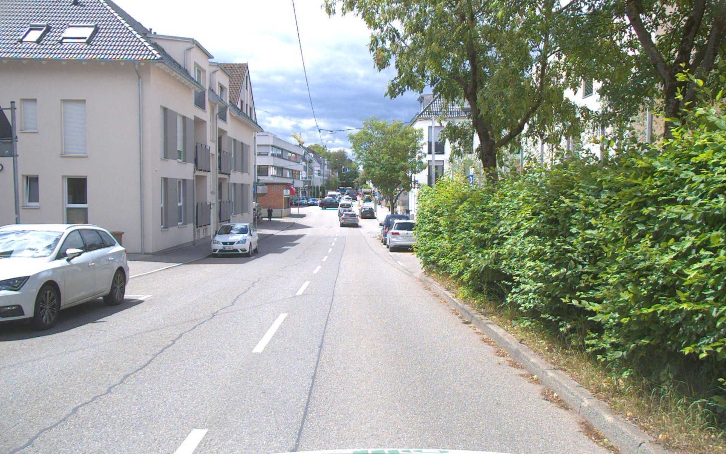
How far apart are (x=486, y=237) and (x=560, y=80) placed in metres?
3.69

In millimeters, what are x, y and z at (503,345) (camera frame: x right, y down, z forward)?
(1678, 1451, 7601)

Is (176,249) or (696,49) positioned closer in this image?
(696,49)

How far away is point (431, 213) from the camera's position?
608 inches

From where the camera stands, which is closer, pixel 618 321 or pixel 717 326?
pixel 717 326

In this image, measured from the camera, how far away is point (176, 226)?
28.2 metres

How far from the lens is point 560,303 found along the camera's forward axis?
21.9 ft

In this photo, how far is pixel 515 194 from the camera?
7.85 metres

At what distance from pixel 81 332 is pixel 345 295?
18.3ft

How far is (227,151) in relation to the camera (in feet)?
131

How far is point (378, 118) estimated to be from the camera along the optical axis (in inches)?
1733

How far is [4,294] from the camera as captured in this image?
26.5 feet

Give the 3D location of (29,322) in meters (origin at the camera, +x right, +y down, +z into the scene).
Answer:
(-4.74, 1.32, 8.54)

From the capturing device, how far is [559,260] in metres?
6.33

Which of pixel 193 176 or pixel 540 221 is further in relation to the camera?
pixel 193 176

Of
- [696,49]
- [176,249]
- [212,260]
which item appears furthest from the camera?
[176,249]

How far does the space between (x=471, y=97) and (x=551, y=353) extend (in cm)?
655

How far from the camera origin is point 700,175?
368 cm

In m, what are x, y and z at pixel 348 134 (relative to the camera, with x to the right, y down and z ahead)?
(-1.48, -6.18, 44.82)

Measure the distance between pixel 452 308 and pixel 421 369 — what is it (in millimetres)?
4669

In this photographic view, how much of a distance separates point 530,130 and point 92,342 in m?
7.21

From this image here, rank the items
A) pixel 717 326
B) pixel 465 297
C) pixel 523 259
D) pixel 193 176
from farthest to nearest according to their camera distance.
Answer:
pixel 193 176 > pixel 465 297 > pixel 523 259 > pixel 717 326

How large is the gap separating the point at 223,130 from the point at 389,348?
3412 centimetres
